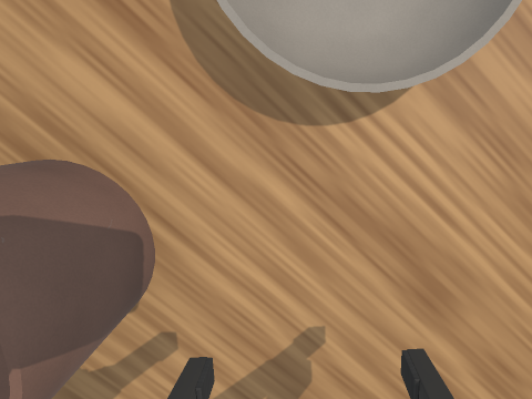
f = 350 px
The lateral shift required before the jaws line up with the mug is 3.0 in to the left.
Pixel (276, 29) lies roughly 4.9 in from the fingertips.
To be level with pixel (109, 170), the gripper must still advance 2.2 in.
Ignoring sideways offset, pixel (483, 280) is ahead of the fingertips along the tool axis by 2.2 in.
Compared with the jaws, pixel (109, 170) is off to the left.
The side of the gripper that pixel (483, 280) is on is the right.
